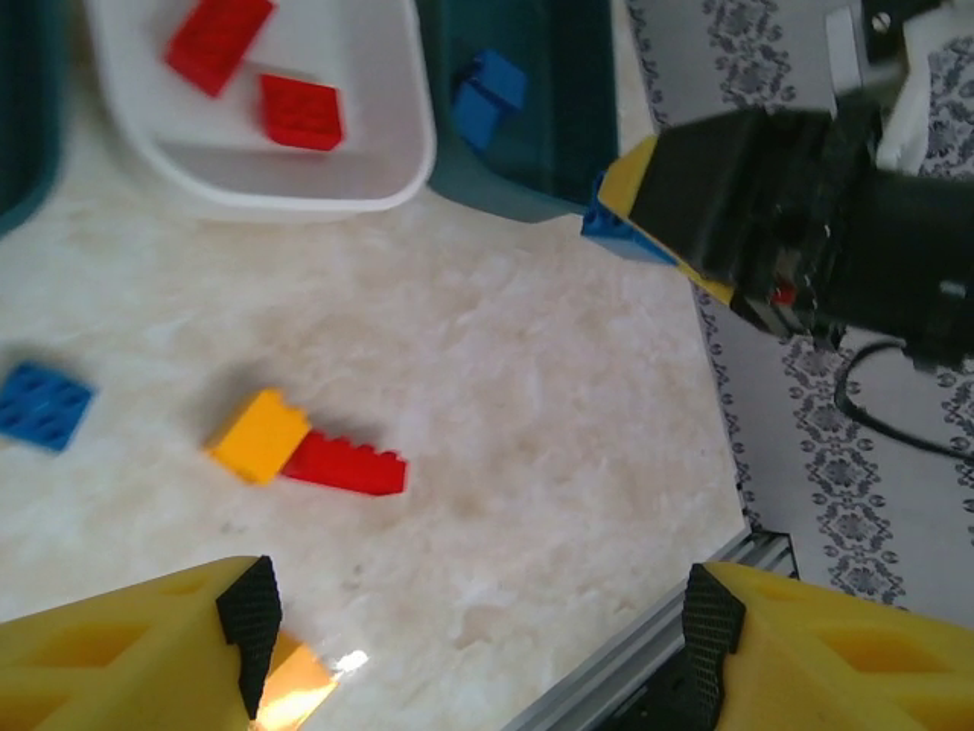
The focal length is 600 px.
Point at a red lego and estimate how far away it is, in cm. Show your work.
Position in the image: (302, 113)
Edge pixels: (262, 112), (340, 112)
Size in pixels = 340 - 262 = 78 px
Physical size ≈ 4.6 cm
Distance = focal length · physical size / size in pixels = 600 · 4.6 / 78 = 35.4 cm
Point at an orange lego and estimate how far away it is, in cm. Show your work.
Position in the image: (259, 440)
Edge pixels: (232, 470), (291, 406)
Size in pixels = √((291 - 232)² + (470 - 406)²) = 87 px
Physical size ≈ 4.2 cm
Distance = focal length · physical size / size in pixels = 600 · 4.2 / 87 = 29.0 cm
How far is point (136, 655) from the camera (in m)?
0.062
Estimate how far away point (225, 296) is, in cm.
32.5
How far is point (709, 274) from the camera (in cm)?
21.8
